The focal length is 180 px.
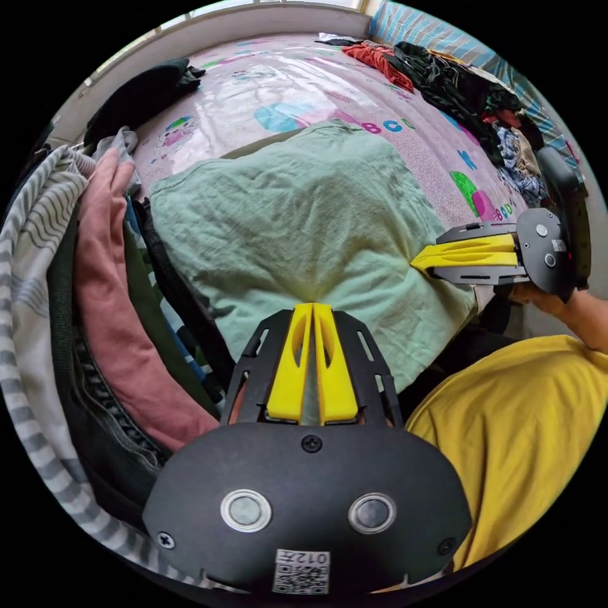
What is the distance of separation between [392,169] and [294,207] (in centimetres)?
16.5

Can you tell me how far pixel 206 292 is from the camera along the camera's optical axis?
0.15 metres

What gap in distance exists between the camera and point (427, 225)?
191 mm

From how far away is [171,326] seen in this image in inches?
5.69

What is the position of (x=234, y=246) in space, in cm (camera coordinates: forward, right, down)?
(14.9, -6.5, -5.7)

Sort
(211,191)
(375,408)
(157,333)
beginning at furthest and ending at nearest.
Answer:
(211,191)
(157,333)
(375,408)

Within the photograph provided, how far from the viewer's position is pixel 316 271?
0.15 meters

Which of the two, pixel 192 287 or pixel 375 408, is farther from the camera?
pixel 192 287

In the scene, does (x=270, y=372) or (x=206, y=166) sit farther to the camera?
(x=206, y=166)

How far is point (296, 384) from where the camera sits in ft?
0.23

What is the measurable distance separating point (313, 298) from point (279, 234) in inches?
2.57

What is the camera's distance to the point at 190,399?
10.4 centimetres

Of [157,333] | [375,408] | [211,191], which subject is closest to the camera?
[375,408]

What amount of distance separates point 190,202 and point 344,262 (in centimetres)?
17.1

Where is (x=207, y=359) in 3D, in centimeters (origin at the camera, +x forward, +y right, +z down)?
(16.2, -10.0, 5.1)

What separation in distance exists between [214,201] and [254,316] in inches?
4.87

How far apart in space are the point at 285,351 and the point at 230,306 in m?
0.09

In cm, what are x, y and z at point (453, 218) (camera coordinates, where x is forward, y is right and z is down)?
(25.1, 29.1, -17.9)

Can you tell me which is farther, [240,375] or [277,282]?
[277,282]

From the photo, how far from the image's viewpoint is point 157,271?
165 millimetres

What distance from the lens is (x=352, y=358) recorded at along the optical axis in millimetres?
82

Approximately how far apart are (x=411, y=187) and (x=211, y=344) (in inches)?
12.94

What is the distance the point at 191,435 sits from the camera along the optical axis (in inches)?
3.56
